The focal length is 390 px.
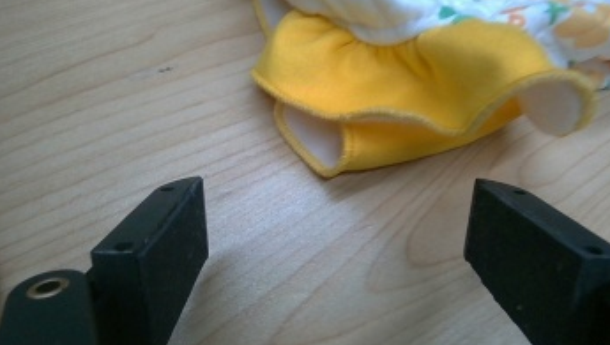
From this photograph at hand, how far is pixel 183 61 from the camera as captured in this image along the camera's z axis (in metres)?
0.151

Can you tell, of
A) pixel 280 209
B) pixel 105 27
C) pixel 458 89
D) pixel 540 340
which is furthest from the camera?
pixel 105 27

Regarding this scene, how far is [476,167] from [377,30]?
5.8cm

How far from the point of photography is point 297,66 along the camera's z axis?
124mm

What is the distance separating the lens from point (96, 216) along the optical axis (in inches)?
4.52

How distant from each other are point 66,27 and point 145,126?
65 mm

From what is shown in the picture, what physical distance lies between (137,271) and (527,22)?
12.8cm

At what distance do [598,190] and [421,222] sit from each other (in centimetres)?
6.6

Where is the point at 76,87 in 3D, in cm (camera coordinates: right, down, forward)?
(-8.4, -3.1, 14.0)

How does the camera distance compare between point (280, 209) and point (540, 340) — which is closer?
point (540, 340)

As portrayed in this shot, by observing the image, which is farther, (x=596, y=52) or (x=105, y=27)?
(x=105, y=27)

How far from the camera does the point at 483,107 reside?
89mm

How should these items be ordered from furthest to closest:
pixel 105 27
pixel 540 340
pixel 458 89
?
pixel 105 27 → pixel 458 89 → pixel 540 340

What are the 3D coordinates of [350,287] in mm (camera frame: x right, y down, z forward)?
(13, 33, 109)

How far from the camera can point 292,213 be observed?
12.0cm

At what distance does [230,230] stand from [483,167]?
89 millimetres

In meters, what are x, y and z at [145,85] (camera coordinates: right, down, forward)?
(-0.059, -0.032, 0.142)

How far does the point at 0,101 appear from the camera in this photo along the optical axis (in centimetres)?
13.4

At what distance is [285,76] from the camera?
12.4cm

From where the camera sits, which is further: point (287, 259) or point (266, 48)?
point (266, 48)

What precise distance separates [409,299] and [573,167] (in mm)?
81

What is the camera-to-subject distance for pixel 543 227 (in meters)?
0.072

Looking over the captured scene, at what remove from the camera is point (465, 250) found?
4.54 inches
